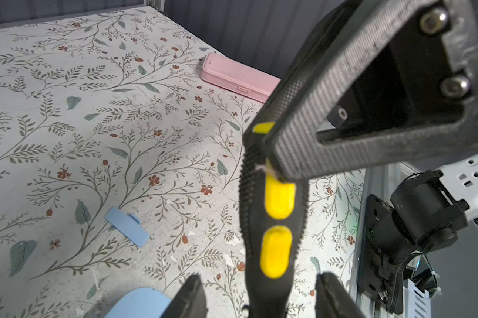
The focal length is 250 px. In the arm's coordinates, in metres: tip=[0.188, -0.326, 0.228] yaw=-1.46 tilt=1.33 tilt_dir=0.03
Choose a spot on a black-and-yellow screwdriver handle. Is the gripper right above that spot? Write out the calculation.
Black-and-yellow screwdriver handle: pixel (266, 252)
Going straight down, the gripper lands at: (257, 285)
Offset right in the image ≈ -0.008 m, after correcting for the viewing angle (in raw pixels, the point is right of the landing spot)
Offset up in the image ≈ -0.003 m
Image right, in the arm's axes = (cos(yaw), sin(yaw)) = (cos(-1.46), sin(-1.46)) = (0.111, -0.994)
Image up, in the arm's axes = (-sin(yaw), cos(yaw)) = (0.994, 0.111)
Move = offset right * image right + offset up * image up = -0.008 * (0.111, -0.994) + (-0.003) * (0.994, 0.111) = (-0.004, 0.008) m
Target = tip + move = (0.188, -0.326) + (-0.004, 0.008) = (0.184, -0.318) m
Distance to move = sqrt((-0.004)^2 + 0.008^2) = 0.009 m
Lined up (within 0.02 m)? 0.009 < 0.02, so yes
